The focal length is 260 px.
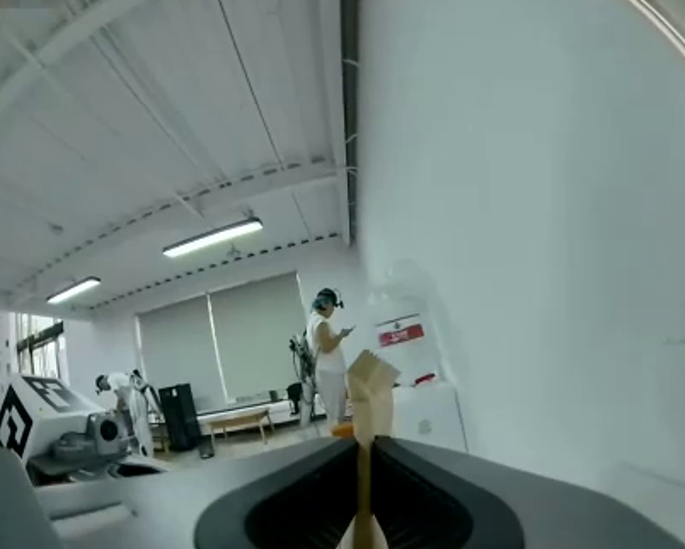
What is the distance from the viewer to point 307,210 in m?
3.418

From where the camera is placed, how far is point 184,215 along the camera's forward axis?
2.601 m

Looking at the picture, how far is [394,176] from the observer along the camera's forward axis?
1275 mm

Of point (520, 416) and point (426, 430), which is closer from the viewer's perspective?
point (520, 416)

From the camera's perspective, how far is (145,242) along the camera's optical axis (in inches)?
121.56

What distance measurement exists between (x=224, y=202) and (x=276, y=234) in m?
1.367

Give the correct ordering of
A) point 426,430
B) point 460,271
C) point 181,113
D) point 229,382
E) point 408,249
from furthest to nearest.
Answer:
1. point 229,382
2. point 181,113
3. point 408,249
4. point 426,430
5. point 460,271

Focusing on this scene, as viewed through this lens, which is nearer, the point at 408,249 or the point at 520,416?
the point at 520,416

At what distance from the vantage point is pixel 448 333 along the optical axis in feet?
3.013

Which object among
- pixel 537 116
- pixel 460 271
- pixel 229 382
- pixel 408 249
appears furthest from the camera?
pixel 229 382

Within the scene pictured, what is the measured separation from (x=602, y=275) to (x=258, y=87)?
2108 millimetres

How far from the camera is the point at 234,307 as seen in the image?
172.59 inches

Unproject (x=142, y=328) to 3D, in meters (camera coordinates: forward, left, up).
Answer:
(4.358, 3.959, -0.928)

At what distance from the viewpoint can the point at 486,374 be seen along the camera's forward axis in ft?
2.139

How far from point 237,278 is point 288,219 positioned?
1622 mm

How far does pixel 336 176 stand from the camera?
98.68 inches

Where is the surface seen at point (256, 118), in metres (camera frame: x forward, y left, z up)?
(1.872, 0.683, 1.227)

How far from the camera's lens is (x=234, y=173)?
2.436 metres

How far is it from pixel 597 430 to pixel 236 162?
2815 millimetres

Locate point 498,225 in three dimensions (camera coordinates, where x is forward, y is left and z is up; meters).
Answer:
(0.506, -0.339, 0.116)

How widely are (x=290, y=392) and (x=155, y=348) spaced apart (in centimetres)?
280.6

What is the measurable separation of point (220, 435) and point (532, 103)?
5.024 metres

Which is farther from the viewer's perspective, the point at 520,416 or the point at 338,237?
the point at 338,237
